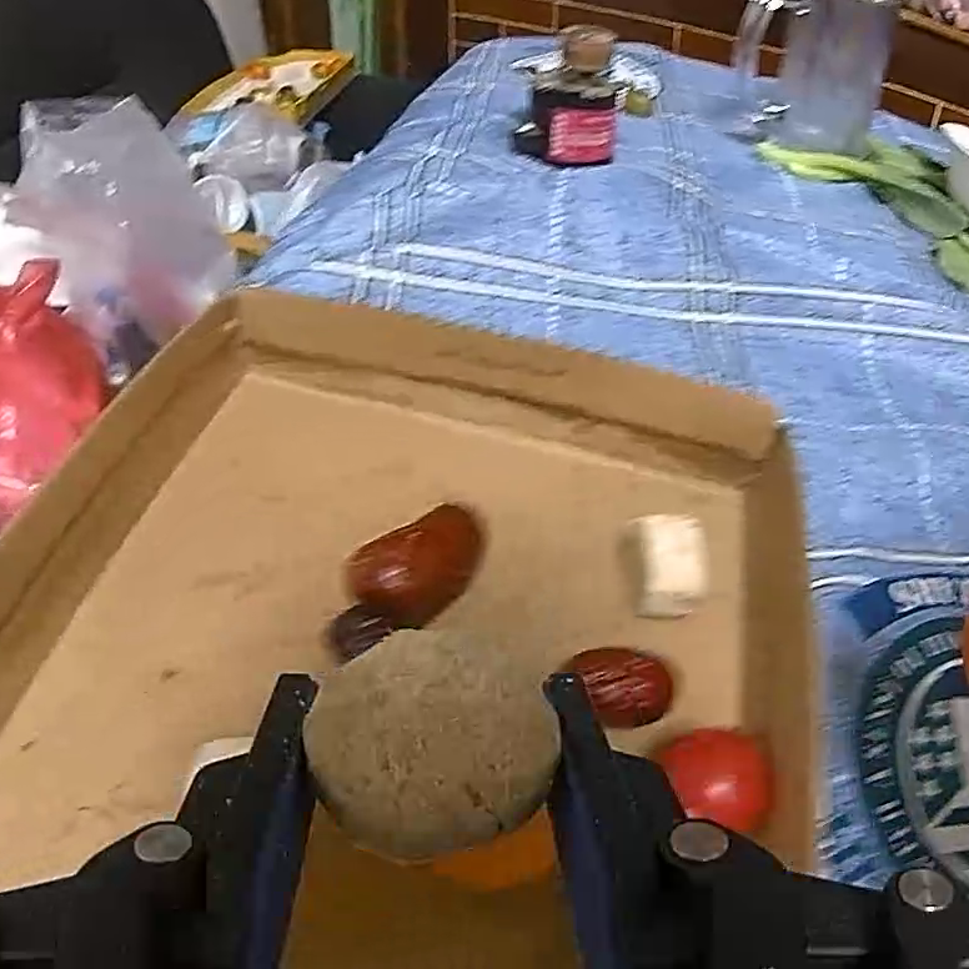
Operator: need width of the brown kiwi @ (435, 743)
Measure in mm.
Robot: 33 mm
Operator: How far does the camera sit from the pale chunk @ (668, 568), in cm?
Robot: 20.6 cm
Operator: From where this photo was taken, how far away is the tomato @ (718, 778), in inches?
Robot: 6.3 in
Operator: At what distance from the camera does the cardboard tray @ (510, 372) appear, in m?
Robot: 0.261 m
